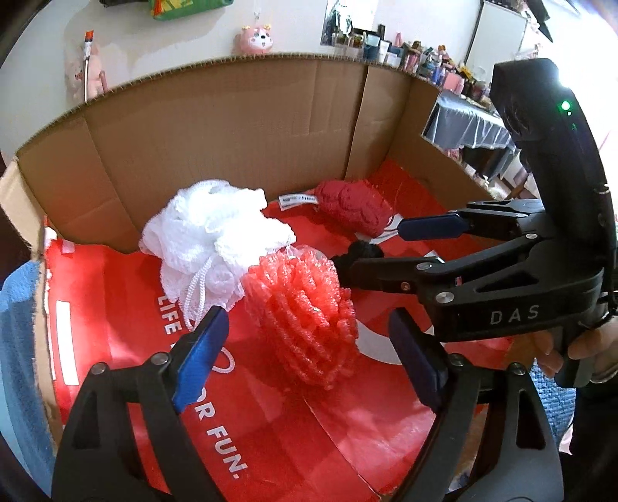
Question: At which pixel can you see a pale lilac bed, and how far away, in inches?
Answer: Pale lilac bed not visible

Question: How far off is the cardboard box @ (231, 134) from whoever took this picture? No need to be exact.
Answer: 6 inches

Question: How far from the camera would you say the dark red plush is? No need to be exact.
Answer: 8 inches

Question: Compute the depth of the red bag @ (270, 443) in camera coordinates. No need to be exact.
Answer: 4 inches

